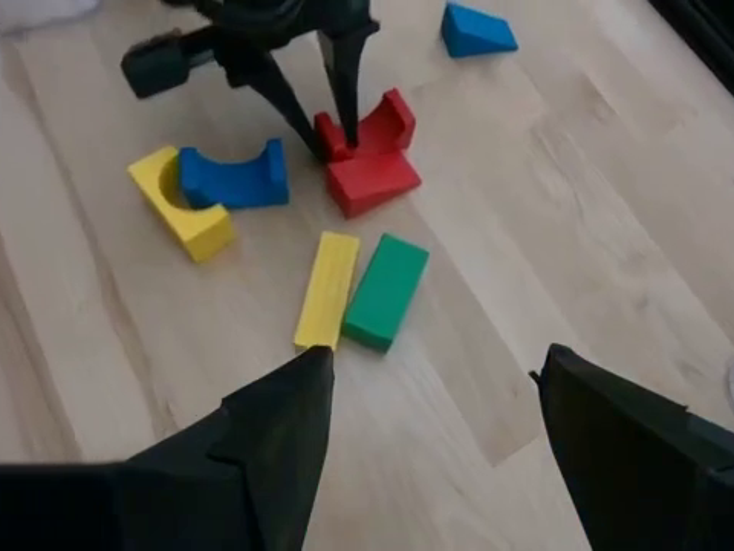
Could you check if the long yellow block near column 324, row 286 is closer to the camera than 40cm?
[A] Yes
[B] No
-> A
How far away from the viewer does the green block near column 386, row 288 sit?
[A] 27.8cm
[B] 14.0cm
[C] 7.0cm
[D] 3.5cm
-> A
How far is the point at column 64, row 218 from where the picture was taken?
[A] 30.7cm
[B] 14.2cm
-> A
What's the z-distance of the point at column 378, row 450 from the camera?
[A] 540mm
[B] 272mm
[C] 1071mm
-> B
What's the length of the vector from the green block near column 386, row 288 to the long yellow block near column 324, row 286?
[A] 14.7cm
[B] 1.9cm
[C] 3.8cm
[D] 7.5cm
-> C
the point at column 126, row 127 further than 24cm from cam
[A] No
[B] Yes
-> B
